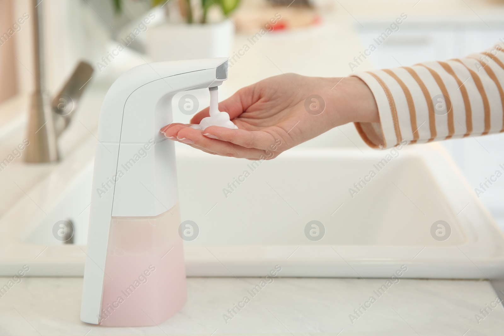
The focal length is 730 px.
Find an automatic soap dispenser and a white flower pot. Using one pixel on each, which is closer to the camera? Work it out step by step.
Automatic soap dispenser: at (139, 199), depth ~ 50.7 cm
White flower pot: at (190, 41), depth ~ 109.9 cm
Comparison: 50.7 < 109.9
Answer: automatic soap dispenser
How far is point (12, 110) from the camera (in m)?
0.935
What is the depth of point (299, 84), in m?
0.661
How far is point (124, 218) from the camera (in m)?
0.512
